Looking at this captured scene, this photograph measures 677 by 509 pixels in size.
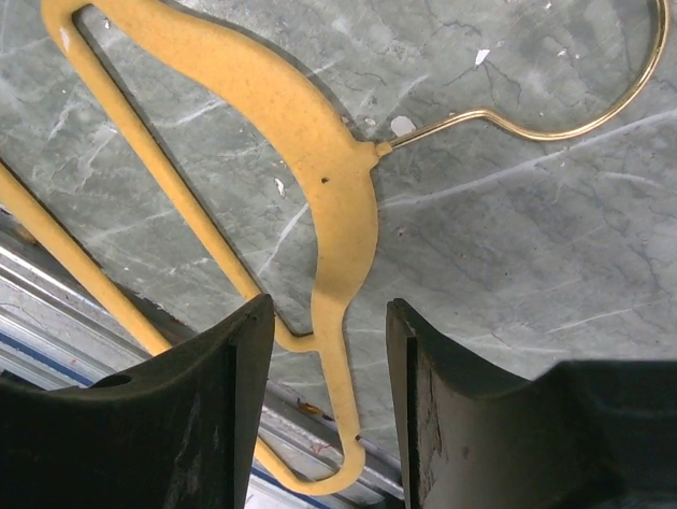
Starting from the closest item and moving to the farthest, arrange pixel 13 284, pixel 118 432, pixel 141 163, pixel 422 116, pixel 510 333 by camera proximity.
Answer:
pixel 118 432 → pixel 422 116 → pixel 141 163 → pixel 510 333 → pixel 13 284

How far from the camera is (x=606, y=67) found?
0.112 meters

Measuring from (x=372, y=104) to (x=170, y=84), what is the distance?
6.3cm

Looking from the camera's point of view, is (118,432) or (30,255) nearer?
(118,432)

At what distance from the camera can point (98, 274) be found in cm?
18.2

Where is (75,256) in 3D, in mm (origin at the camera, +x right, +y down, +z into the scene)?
(-108, 1, 175)

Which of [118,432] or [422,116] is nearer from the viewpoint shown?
[118,432]

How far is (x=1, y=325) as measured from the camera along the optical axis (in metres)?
0.215

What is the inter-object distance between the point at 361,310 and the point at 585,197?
0.304 ft

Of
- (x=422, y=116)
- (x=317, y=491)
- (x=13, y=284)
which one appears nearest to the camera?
(x=422, y=116)

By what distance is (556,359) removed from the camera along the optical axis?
0.596 feet

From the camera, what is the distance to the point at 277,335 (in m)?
0.191

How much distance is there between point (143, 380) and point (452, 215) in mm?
108

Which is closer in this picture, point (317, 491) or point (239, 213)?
point (239, 213)

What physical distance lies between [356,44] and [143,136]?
7.6 cm

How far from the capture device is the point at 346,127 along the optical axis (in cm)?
13.0

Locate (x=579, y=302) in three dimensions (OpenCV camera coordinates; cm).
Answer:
(9.4, 1.9, 16.2)

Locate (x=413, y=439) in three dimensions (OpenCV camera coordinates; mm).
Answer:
(16, 41, 93)

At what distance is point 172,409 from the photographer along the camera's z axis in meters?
0.066

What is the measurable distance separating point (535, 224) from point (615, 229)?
0.087 ft

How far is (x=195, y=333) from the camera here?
201mm

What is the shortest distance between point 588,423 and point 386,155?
113mm

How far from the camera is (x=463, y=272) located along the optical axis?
16.0 cm
